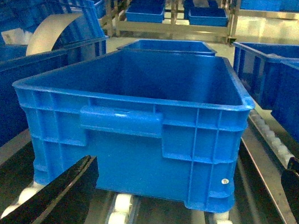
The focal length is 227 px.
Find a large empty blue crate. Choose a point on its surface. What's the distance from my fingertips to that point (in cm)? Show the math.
Where the fingertips would meet: at (192, 157), depth ≈ 10.0 cm
Large empty blue crate: at (134, 151), depth ≈ 31.6 cm
Forward = object depth - fingertip depth = 31.6 - 10.0 = 21.6 cm
Right of the fingertips ≈ -6.2 cm
Down from the fingertips ≈ 4.1 cm
Distance = √(forward² + right² + down²) = √(21.6² + (-6.2)² + 4.1²) = 22.8 cm
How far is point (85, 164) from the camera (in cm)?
9.2
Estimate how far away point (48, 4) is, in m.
0.71
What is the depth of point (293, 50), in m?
1.08
